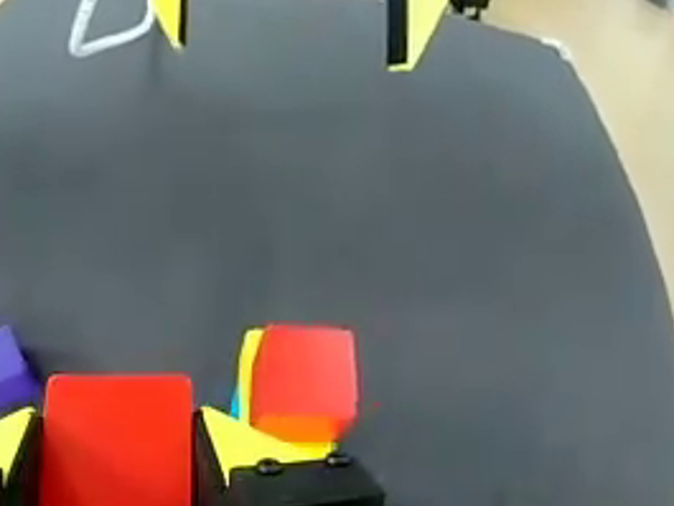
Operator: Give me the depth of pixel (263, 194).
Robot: I'd say 0.363 m.
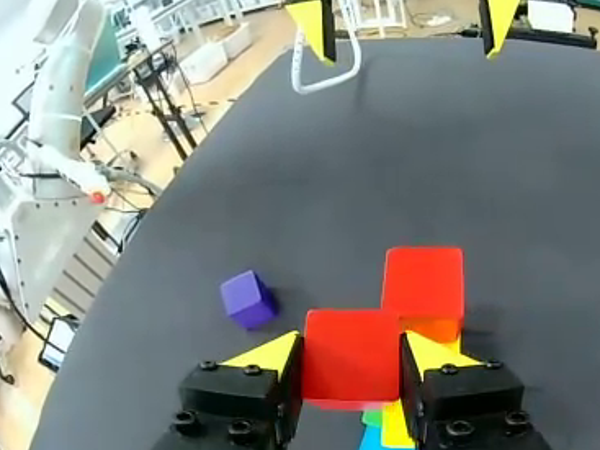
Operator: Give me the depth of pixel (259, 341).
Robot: I'd say 0.260 m.
